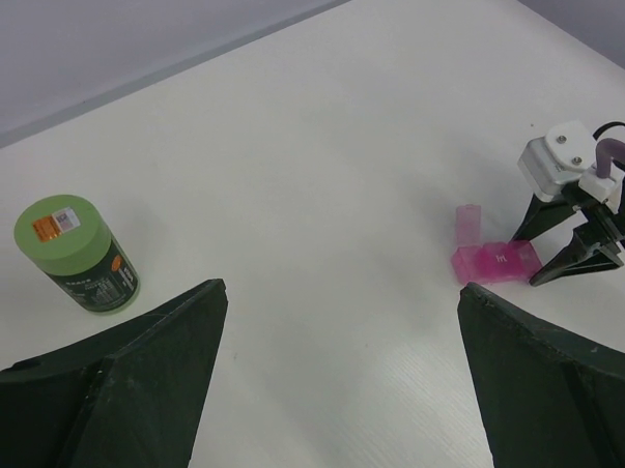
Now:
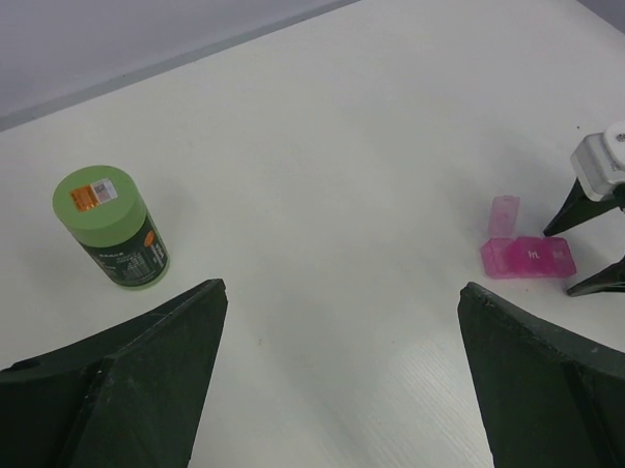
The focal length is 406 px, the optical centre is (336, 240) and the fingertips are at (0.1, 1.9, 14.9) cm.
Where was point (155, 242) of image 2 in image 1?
[124, 266]
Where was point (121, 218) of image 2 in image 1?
[86, 245]
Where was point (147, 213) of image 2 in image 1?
[112, 238]
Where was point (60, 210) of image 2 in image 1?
[22, 242]
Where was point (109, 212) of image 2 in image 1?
[73, 240]
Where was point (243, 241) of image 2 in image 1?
[214, 258]
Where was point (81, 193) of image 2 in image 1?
[43, 223]
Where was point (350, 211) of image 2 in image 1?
[321, 223]
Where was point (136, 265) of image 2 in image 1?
[105, 290]
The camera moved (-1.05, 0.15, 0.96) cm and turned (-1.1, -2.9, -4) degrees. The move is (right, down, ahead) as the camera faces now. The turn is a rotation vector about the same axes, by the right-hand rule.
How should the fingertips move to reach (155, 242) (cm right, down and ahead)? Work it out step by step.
In image 1: (124, 266)
Lens distortion: small
With the camera's turn undone = (124, 266) rotated by (1.1, 2.9, 4) degrees = (149, 244)
Disparity in x = 149 − 155 = -6 px, too small to triangulate
Estimated depth ≈ 30.7 cm
Right of the camera = (x − centre x) × depth ÷ focal length = (155 − 336) × 30.7 ÷ 406 = -13.7 cm
Down from the camera = (y − centre y) × depth ÷ focal length = (242 − 240) × 30.7 ÷ 406 = 0.2 cm
From the fingertips = (right, down, depth) − fingertips = (-13.7, 0.2, 30.7) − (0.1, 1.9, 14.9) = (-13.8, -1.7, 15.8) cm
Is that point where the fingertips would close? no
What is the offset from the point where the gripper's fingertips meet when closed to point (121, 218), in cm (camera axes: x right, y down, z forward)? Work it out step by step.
In image 1: (86, 245)
Lens distortion: small
With the camera's turn undone = (86, 245) rotated by (1.1, 2.9, 4) degrees = (114, 221)
Disparity in x = 114 − 121 = -7 px, too small to triangulate
Estimated depth ≈ 25.2 cm
Right of the camera ≈ -13.5 cm
Down from the camera ≈ -1.4 cm
From the fingertips = (right, down, depth) − fingertips = (-13.5, -1.4, 25.2) − (0.1, 1.9, 14.9) = (-13.6, -3.3, 10.3) cm
Is that point where the fingertips would close? no
